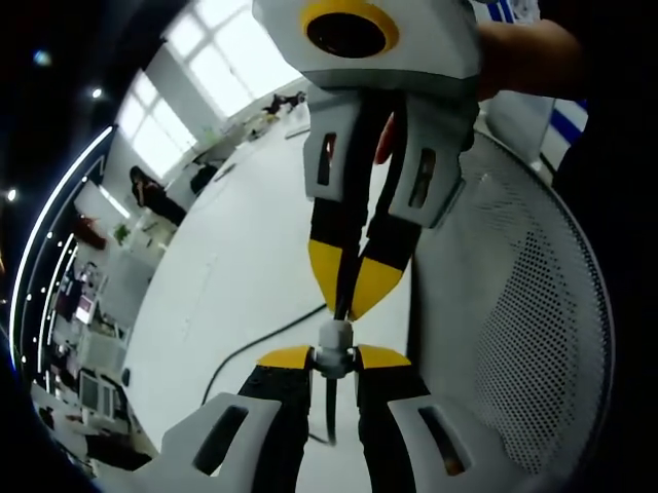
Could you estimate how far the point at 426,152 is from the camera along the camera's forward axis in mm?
77

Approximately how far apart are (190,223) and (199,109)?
203.1cm

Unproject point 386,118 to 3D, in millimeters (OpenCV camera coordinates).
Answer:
(28, -68, 97)

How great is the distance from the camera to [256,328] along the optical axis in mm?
401

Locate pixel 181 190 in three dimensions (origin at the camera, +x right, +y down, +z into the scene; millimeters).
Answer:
(-1142, -445, 1314)

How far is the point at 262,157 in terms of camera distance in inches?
37.80

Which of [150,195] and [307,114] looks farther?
[150,195]

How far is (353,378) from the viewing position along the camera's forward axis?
278 millimetres

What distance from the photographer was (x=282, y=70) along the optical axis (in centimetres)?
159.4

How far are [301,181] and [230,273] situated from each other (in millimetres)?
345

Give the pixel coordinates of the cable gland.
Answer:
(334,344)

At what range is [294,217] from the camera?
0.553 meters

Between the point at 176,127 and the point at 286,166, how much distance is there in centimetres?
276.2

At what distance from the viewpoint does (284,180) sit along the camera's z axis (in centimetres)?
70.3

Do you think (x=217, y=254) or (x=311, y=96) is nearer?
(x=311, y=96)

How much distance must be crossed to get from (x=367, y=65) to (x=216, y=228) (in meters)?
0.819

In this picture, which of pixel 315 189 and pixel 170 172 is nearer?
pixel 315 189

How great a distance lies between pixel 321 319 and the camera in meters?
0.357
